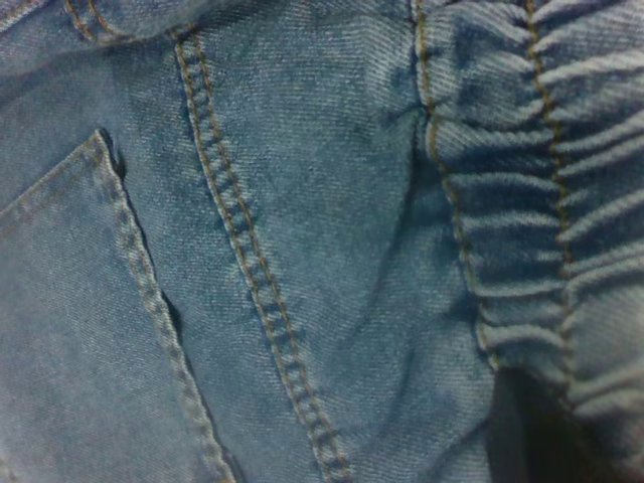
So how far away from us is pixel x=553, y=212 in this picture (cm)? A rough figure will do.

12 cm

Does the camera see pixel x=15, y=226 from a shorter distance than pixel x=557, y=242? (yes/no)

no

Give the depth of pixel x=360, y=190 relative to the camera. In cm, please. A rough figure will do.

14 cm

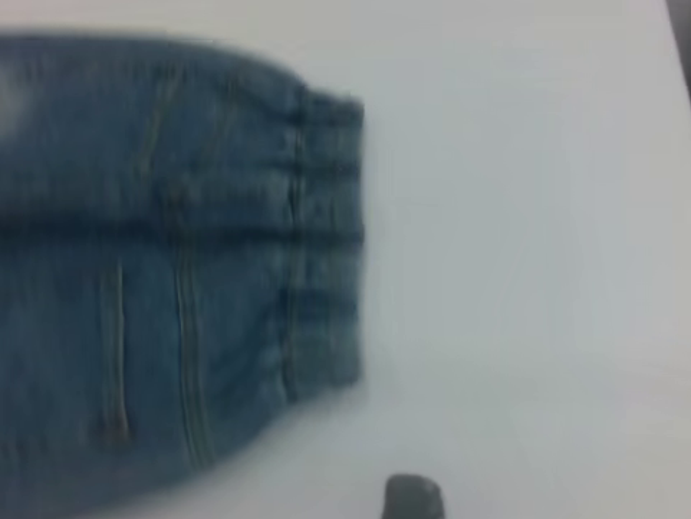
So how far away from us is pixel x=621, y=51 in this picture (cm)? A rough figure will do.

61 cm

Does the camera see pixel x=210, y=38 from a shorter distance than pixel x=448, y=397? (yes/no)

no

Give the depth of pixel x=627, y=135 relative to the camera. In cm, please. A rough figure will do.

56 cm

